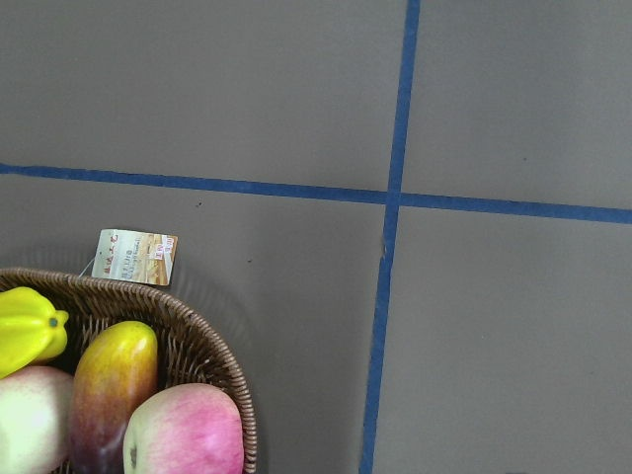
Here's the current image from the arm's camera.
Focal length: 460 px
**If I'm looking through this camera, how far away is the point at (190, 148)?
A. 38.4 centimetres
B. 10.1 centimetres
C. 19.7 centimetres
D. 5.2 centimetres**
A

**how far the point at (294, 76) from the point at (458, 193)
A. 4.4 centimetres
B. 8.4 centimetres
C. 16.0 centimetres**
C

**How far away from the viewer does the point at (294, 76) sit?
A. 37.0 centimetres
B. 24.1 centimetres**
A

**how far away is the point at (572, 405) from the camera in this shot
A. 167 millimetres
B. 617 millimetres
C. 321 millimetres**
C

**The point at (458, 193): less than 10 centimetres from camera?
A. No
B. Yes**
A

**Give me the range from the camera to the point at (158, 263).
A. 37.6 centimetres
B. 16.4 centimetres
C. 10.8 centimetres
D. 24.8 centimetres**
A

